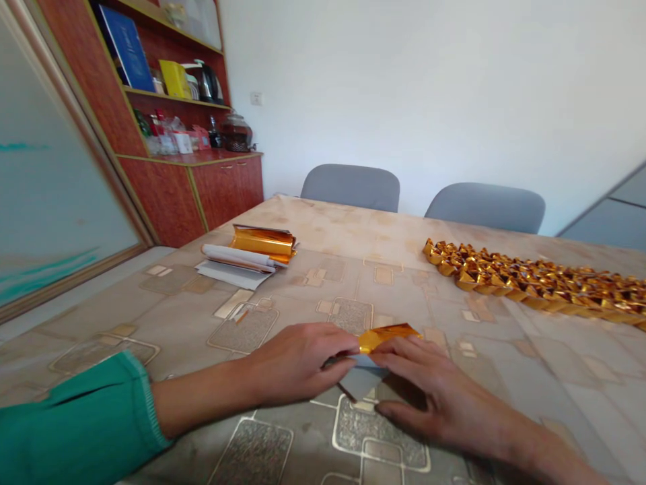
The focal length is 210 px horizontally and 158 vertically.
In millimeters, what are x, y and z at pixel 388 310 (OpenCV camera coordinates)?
(107, 147, 344)

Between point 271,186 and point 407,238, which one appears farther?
point 271,186

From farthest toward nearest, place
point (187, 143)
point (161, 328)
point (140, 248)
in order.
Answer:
point (140, 248), point (187, 143), point (161, 328)

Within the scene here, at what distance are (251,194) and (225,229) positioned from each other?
129.1cm

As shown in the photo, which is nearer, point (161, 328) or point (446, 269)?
point (161, 328)

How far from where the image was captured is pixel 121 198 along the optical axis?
4.161ft

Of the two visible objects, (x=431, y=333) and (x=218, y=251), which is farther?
(x=218, y=251)

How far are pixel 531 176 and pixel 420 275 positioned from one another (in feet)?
6.370

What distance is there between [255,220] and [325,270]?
0.302 m

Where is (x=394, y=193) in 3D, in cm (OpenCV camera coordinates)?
(29.6, -26.9, 86.4)

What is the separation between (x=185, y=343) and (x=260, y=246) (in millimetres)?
237

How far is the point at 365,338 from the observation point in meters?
0.297

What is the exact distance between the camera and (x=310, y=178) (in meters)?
0.863

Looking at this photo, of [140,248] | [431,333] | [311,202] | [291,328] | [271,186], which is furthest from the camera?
[271,186]

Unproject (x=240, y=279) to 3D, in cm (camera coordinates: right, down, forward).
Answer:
(-14.3, 8.6, 37.7)

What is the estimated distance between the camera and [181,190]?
1.197 meters

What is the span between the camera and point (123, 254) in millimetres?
1373

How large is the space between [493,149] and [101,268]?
272.1 centimetres

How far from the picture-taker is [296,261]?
0.444 metres

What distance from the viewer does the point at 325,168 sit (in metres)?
0.854

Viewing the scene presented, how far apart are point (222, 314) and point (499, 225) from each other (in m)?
0.940

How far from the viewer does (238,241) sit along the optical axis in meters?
0.454

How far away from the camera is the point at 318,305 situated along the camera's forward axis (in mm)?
343
